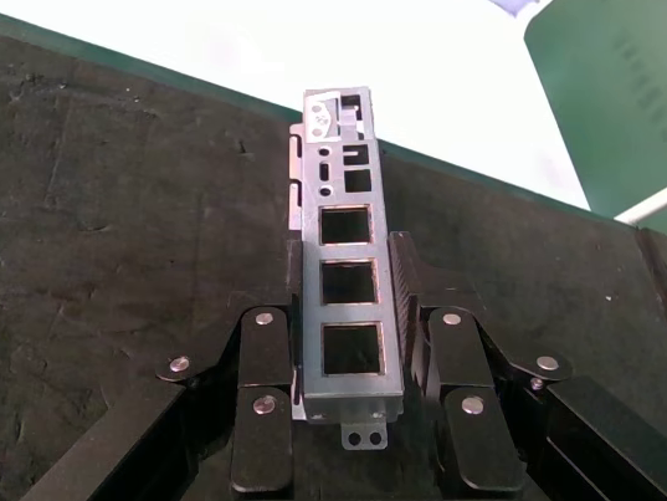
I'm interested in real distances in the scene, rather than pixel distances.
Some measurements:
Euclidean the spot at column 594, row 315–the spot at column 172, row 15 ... 12.4 in
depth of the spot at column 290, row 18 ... 16.8 in
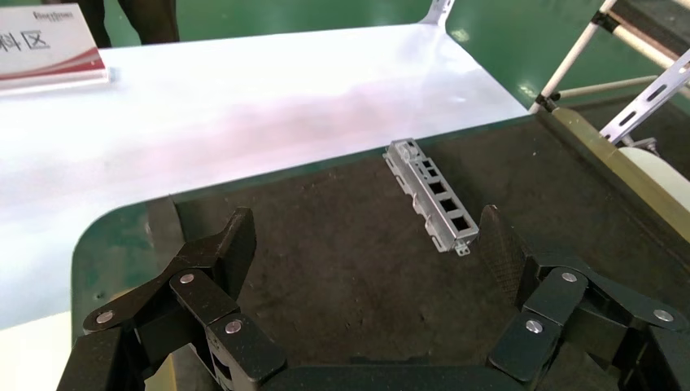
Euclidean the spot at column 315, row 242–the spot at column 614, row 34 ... 42.1 in
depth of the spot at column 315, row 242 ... 12.0 in
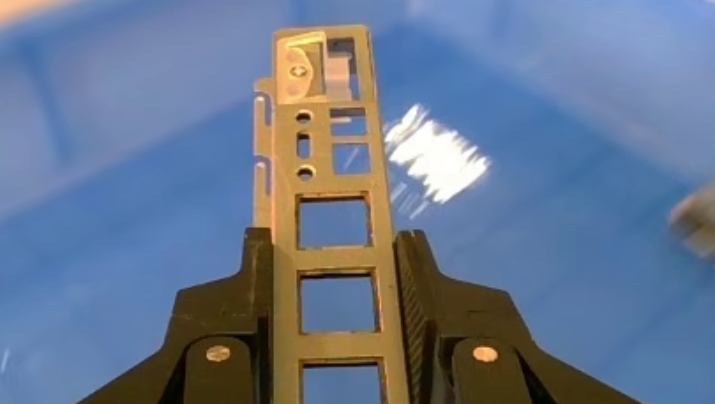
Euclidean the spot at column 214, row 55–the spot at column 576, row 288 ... 6.8 in
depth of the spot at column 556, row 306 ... 10.7 in
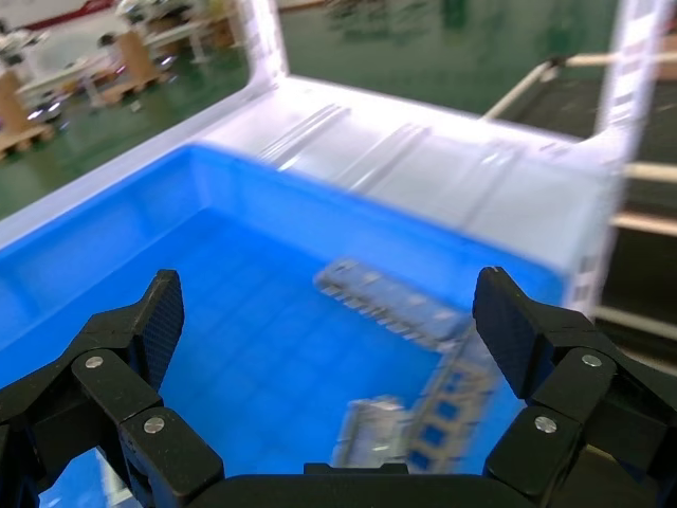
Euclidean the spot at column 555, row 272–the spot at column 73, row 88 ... 215.0 in
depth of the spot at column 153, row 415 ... 3.3 in
